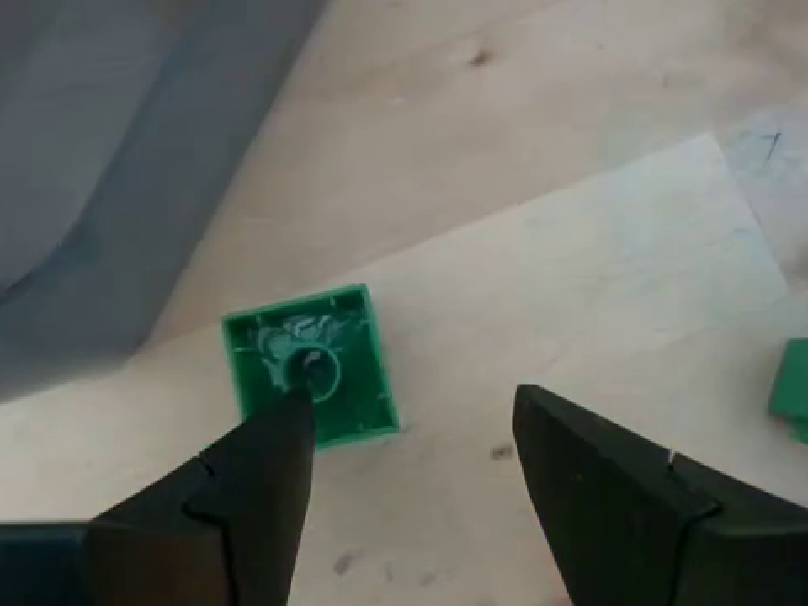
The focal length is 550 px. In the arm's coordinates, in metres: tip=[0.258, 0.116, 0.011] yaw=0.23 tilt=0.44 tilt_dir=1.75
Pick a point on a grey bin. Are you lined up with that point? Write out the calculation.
Grey bin: pixel (17, 152)
Going straight down, the gripper lands at: (401, 397)
Error right in the picture ≈ -0.095 m
Error up in the picture ≈ 0.061 m
Picture right, in the arm's axes = (cos(yaw), sin(yaw)) = (cos(0.23), sin(0.23)) = (0.974, 0.228)
Picture up, in the arm's axes = (-sin(yaw), cos(yaw)) = (-0.228, 0.974)
Move = error right × picture right + error up × picture up = -0.095 × (0.974, 0.228) + 0.061 × (-0.228, 0.974) = (-0.106, 0.038) m
New position = tip + move = (0.258, 0.116) + (-0.106, 0.038) = (0.152, 0.154) m
Distance to move = √((-0.106)² + 0.038²) = 0.113 m
Lined up (within 0.02 m)? 0.113 ≥ 0.02, so no
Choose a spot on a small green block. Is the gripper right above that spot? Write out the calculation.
Small green block: pixel (310, 366)
Going straight down, the gripper lands at: (401, 397)
Error right in the picture ≈ -0.020 m
Error up in the picture ≈ 0.008 m
Picture right, in the arm's axes = (cos(yaw), sin(yaw)) = (cos(0.23), sin(0.23)) = (0.974, 0.228)
Picture up, in the arm's axes = (-sin(yaw), cos(yaw)) = (-0.228, 0.974)
Move = error right × picture right + error up × picture up = -0.020 × (0.974, 0.228) + 0.008 × (-0.228, 0.974) = (-0.021, 0.003) m
New position = tip + move = (0.258, 0.116) + (-0.021, 0.003) = (0.237, 0.119) m
Distance to move = √((-0.021)² + 0.003²) = 0.021 m
Lined up (within 0.02 m)? 0.021 ≥ 0.02, so no
